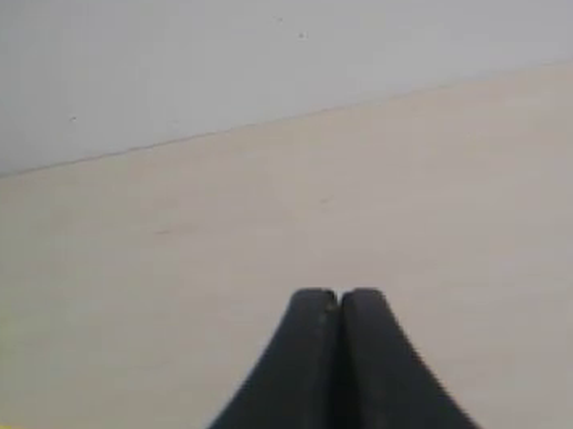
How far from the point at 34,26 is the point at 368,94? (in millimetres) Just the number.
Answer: 302
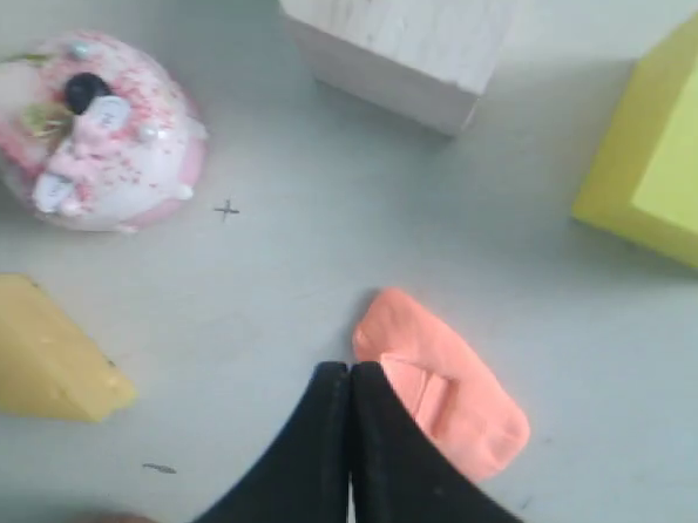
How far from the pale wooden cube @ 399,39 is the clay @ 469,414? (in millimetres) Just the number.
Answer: 131
